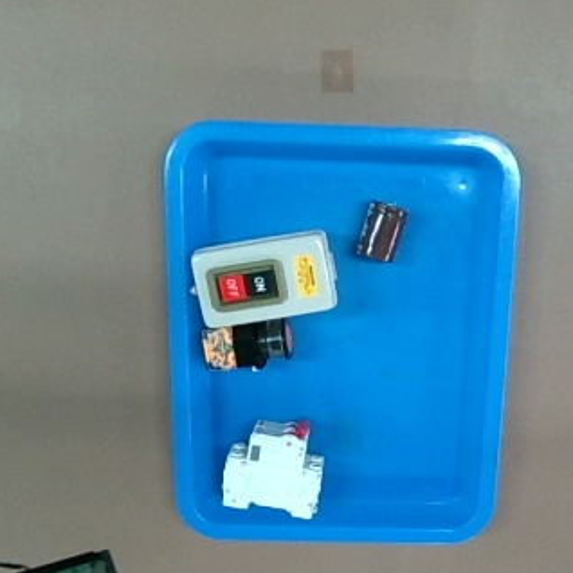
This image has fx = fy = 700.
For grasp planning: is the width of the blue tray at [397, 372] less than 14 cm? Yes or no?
No.
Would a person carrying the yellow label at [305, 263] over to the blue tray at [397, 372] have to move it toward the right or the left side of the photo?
Right.
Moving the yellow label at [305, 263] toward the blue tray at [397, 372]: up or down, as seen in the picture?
Down.
